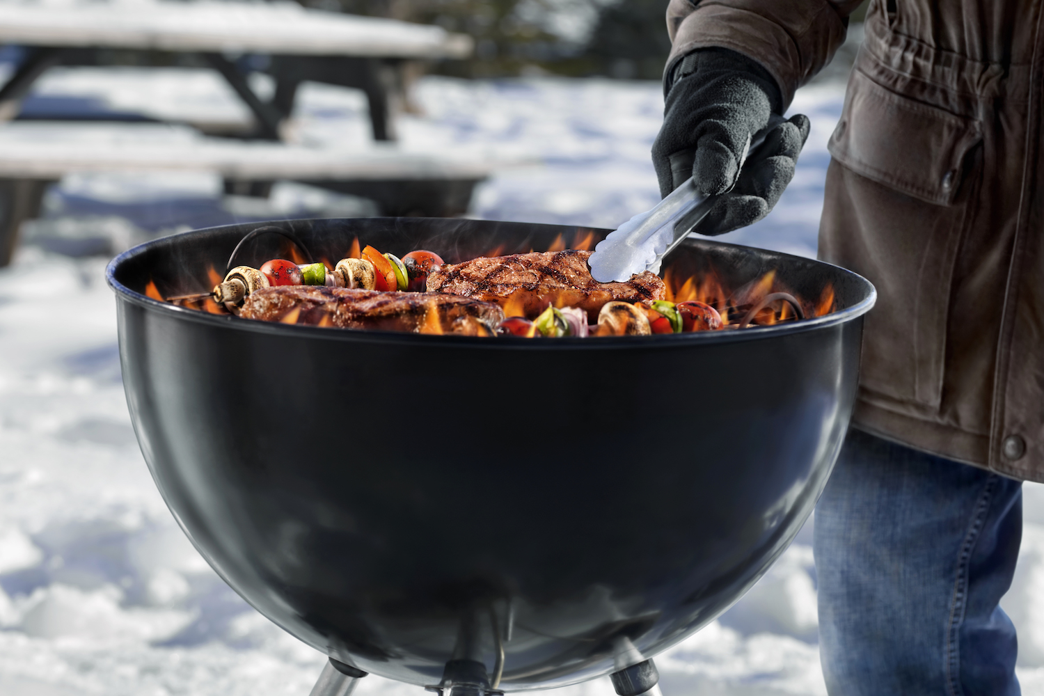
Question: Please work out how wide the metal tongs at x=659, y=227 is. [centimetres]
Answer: A grasp on the metal tongs at x=659, y=227 requires a jaw opening of about 3.6 cm.

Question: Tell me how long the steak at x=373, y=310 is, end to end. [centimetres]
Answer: Lengthwise, the steak at x=373, y=310 comes in at around 19.9 cm.

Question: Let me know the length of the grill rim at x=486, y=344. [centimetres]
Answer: Based on the photo, the length of the grill rim at x=486, y=344 is estimated at 49.2 cm.

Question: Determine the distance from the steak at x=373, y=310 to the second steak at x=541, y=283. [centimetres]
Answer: The 3D distance between the steak at x=373, y=310 and the second steak at x=541, y=283 comes to 18.2 cm.

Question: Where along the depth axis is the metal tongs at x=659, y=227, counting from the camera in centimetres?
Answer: In this image, the depth of the metal tongs at x=659, y=227 is roughly 108.2 cm.

